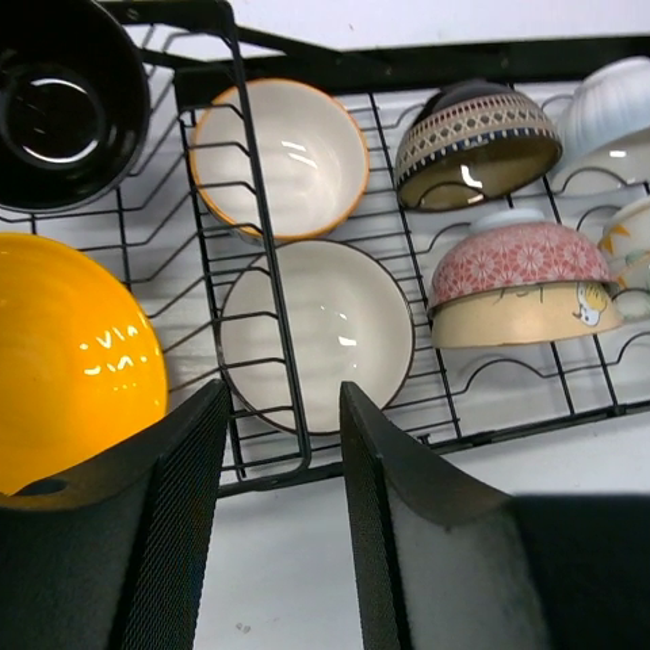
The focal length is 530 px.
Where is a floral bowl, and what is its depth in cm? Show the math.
Pixel: (513, 249)
Endpoints: (439, 264), (590, 241)
Size in the image = √((590 - 439)² + (264 - 241)²) = 153 px
True size ≈ 8.7 cm
Distance from the camera = focal length × true size / size in the image = 530 × 8.7 / 153 = 30.1 cm
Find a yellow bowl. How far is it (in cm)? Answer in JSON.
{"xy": [23, 359], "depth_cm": 25.6}
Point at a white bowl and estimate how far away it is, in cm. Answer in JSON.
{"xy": [351, 325], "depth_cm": 34.5}
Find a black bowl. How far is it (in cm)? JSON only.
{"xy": [26, 91], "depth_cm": 29.3}
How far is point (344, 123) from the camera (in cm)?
34.9
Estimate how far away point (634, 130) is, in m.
0.337
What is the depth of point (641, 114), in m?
0.336
